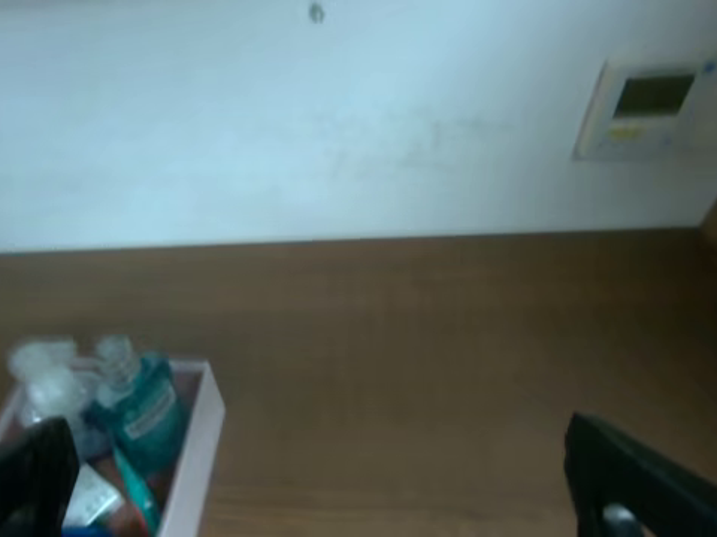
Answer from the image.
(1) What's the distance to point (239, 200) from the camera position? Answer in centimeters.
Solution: 70.4 cm
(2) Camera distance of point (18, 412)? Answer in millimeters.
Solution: 454 mm
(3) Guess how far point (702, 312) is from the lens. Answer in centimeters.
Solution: 66.7 cm
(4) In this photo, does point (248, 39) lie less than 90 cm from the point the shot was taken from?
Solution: yes
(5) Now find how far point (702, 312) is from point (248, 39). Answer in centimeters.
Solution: 66.3 cm
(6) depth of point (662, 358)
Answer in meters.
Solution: 0.611 m
